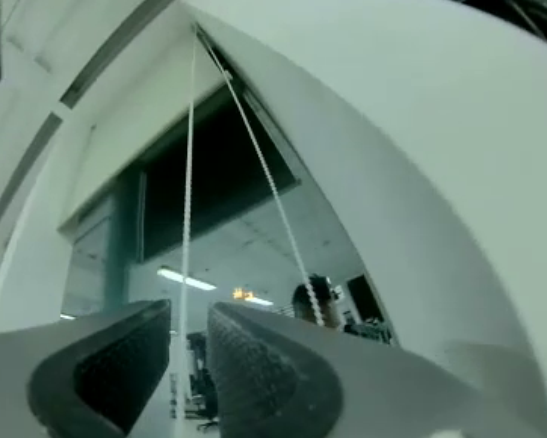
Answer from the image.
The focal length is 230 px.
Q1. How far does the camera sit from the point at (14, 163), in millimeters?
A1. ~800 millimeters

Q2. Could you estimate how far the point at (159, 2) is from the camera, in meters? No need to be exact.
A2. ~0.61 meters

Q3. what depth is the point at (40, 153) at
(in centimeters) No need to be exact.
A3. ~86 centimeters

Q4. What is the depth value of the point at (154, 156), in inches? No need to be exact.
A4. ~42 inches

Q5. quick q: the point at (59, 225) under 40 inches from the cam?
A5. Yes

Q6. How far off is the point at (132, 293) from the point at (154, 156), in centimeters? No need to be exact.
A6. ~73 centimeters

